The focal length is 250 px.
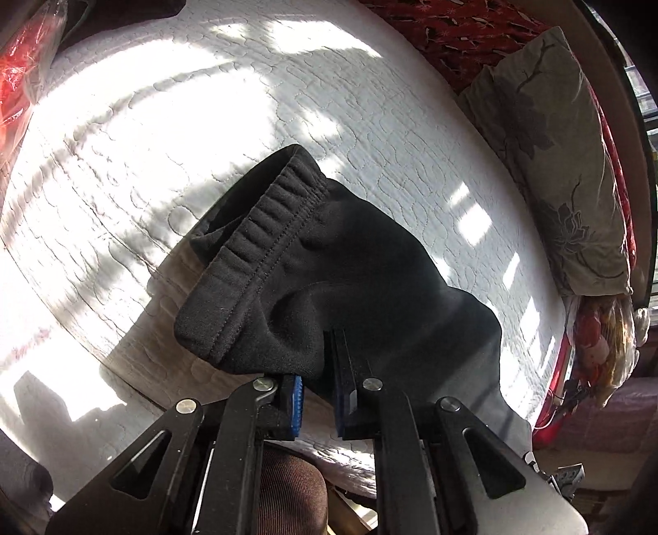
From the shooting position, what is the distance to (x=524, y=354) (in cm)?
32.0

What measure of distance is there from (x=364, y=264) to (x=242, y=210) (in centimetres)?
8.4

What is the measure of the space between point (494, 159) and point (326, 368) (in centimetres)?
43.6

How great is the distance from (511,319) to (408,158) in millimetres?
271

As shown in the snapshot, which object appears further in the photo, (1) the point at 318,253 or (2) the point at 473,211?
(2) the point at 473,211

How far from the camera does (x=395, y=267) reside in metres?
0.171

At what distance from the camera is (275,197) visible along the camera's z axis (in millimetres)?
128

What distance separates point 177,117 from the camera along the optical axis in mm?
129

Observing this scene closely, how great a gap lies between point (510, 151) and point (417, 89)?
23.5 centimetres

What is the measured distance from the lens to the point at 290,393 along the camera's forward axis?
0.272 feet

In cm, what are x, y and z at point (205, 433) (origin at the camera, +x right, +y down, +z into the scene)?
(-3.6, 5.2, 6.4)

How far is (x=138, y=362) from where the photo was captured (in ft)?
0.473

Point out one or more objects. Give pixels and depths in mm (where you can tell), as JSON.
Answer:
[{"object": "ribbed elastic waistband", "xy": [263, 230], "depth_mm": 125}, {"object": "grey floral pillow", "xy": [554, 156]}, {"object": "white quilted mattress", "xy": [164, 136], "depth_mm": 126}, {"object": "red plastic bag", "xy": [24, 69]}, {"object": "black pants", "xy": [329, 271], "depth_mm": 156}]

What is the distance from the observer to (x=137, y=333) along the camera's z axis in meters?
0.142

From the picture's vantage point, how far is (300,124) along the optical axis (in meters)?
0.166

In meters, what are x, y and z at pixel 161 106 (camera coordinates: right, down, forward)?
(-0.109, -0.115, 0.125)

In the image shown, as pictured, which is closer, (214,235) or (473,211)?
(214,235)
